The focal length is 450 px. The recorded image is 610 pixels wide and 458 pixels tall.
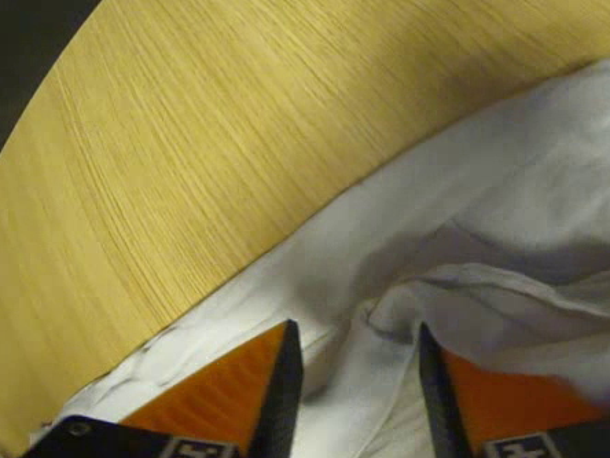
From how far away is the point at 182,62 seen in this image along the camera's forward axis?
223 mm

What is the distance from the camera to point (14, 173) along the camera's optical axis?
0.316m

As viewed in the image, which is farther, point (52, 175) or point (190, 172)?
point (52, 175)

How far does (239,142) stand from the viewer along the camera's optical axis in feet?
0.665

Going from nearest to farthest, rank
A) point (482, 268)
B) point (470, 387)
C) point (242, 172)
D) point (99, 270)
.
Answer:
point (470, 387), point (482, 268), point (242, 172), point (99, 270)

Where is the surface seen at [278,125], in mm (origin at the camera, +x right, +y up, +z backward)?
(-13, 52, -193)

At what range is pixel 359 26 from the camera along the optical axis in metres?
0.175

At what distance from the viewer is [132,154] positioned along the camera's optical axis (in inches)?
9.36

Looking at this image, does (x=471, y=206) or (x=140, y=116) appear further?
(x=140, y=116)

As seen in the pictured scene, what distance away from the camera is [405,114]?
0.166m

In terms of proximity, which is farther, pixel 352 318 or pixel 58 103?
pixel 58 103

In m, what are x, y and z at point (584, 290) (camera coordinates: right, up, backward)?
(0.090, -0.028, -0.123)

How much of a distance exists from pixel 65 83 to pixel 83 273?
0.159 meters

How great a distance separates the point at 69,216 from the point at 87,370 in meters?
0.120

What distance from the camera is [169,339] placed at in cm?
21.4

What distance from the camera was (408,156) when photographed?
0.153 metres

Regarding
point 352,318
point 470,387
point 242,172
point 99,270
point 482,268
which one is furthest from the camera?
point 99,270

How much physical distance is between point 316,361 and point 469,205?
0.094 meters

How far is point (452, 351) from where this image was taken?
0.124 metres

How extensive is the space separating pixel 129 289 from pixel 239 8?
187mm

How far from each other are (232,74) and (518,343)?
0.186m

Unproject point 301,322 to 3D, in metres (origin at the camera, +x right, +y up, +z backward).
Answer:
(-0.002, -0.044, -0.180)
